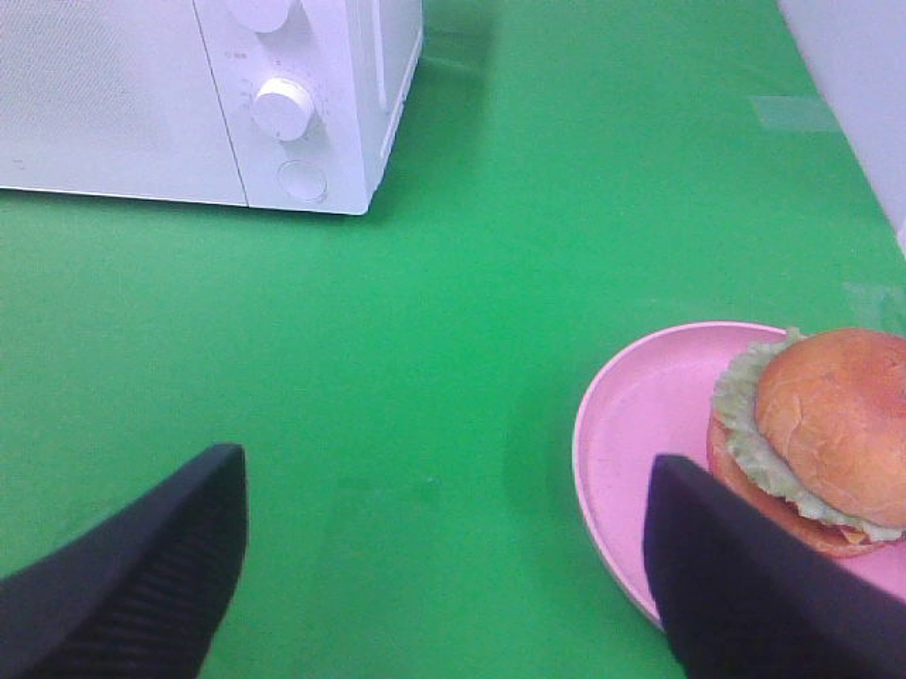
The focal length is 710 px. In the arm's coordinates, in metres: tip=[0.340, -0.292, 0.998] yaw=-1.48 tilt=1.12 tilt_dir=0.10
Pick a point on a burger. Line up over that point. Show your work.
Burger: at (828, 432)
Where the gripper would land: below the picture
Offset right in the picture ≈ 0.177 m
Offset up in the picture ≈ 0.125 m
Picture right, in the arm's axes = (cos(yaw), sin(yaw)) = (cos(-1.48), sin(-1.48)) = (0.091, -0.996)
Picture up, in the arm's axes = (-sin(yaw), cos(yaw)) = (0.996, 0.091)
Move = offset right · picture right + offset up · picture up = 0.177 · (0.091, -0.996) + 0.125 · (0.996, 0.091) = (0.141, -0.165) m
Goal = tip + move = (0.340, -0.292) + (0.141, -0.165) = (0.481, -0.457) m
Distance to move = √(0.141² + (-0.165)²) = 0.217 m
Lined up to begin with (within 0.02 m)? 0.217 ≥ 0.02, so no
